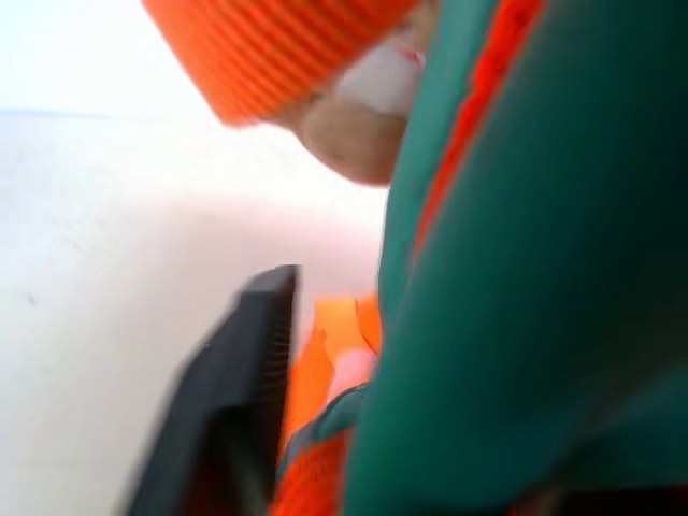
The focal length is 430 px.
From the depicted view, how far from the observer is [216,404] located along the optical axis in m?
0.060

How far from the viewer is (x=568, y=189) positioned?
0.226ft

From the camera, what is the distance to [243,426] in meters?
0.061

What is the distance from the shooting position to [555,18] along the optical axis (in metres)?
0.049

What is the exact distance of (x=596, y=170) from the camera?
0.068 m

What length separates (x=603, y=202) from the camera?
0.068 metres
